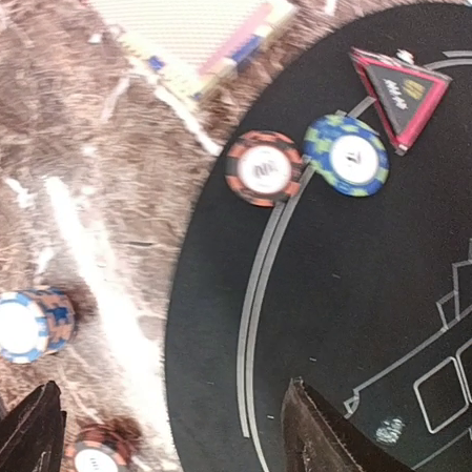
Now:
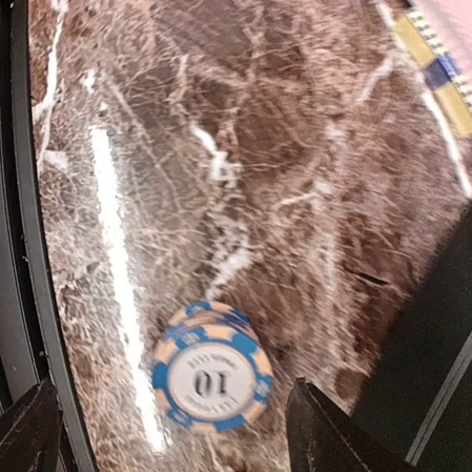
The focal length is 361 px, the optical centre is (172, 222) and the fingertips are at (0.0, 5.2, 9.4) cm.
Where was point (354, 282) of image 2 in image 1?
[126, 249]
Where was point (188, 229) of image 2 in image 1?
[16, 243]
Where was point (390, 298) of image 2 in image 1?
[159, 254]
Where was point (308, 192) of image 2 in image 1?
[78, 197]
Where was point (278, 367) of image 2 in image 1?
[91, 322]
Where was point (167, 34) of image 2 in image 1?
out of view
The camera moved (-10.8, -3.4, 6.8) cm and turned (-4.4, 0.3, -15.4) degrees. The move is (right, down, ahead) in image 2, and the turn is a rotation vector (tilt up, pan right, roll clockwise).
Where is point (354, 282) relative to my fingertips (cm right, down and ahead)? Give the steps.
Match in image 1: (126, 249)
Lens distortion: too large to triangulate
Estimated depth ~ 14.1 cm
Right of the camera ~ 7.9 cm
Down from the camera ~ 2.6 cm
Offset = (right, down, depth) - fingertips = (7.9, 2.6, 14.1) - (0.0, 5.2, 9.4) = (7.9, -2.6, 4.7) cm
Would the fingertips close on that exact spot? no
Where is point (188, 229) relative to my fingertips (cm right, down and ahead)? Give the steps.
Match in image 1: (16, 243)
Lens distortion: too large to triangulate
Estimated depth ~ 15.2 cm
Right of the camera = (x - centre x) * depth / focal length = (188 - 172) * 15.2 / 361 = 0.7 cm
Down from the camera = (y - centre y) * depth / focal length = (229 - 222) * 15.2 / 361 = 0.3 cm
Offset = (right, down, depth) - fingertips = (0.7, 0.3, 15.2) - (0.0, 5.2, 9.4) = (0.7, -4.9, 5.8) cm
Would the fingertips close on that exact spot? no
